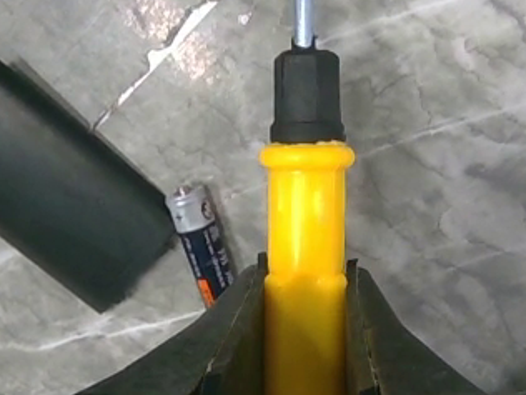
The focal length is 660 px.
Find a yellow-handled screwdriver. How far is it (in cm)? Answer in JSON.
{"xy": [308, 159], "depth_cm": 12.5}
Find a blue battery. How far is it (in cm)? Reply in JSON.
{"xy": [197, 225], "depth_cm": 16.4}
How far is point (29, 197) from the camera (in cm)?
16.7
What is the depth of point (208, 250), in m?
0.166
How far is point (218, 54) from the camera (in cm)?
16.0
